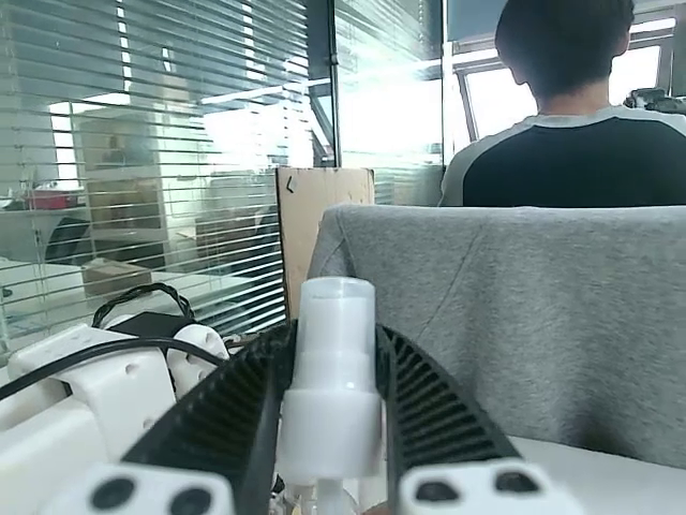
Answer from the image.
Q: Camera distance of the grey backrest at pixel (515, 302)? No need to be exact.
A: approx. 384 mm
Q: Camera distance of the spot at pixel (664, 407)? No need to be exact.
A: approx. 357 mm
Q: Camera distance of the spot at pixel (524, 415)? No need to be exact.
A: approx. 410 mm
Q: Camera distance of the spot at pixel (661, 402)? No need to be exact.
A: approx. 357 mm
